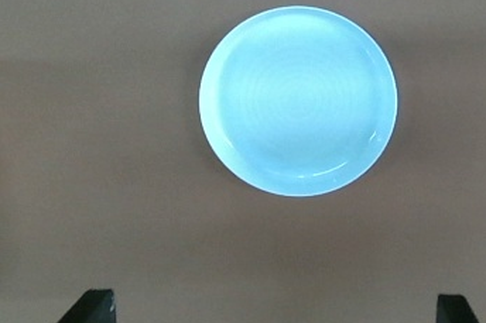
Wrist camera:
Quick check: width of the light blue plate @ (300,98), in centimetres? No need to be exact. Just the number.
18

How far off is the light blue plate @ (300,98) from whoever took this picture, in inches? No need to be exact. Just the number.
21

